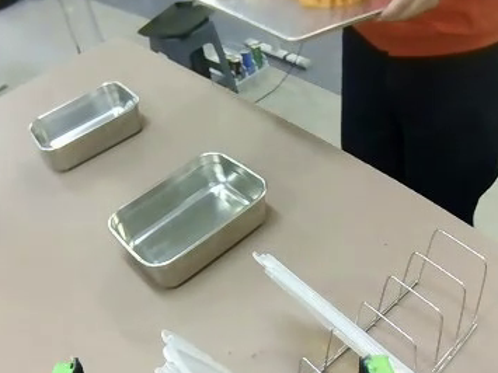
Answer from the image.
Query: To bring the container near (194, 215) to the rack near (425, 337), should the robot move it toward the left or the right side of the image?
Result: right
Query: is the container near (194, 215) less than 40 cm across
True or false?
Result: true
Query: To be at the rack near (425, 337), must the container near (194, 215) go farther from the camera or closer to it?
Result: closer
